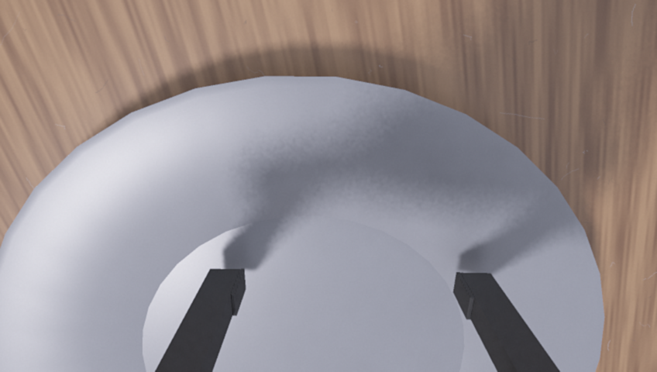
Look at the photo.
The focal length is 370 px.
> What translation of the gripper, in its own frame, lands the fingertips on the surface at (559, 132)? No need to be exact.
Right 3 inches; up 2 inches; forward 1 inch.
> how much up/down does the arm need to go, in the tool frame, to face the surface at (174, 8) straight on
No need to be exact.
Up 4 inches.
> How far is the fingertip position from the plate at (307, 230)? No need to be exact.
1 inch.
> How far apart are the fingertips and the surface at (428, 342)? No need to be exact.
2 inches.
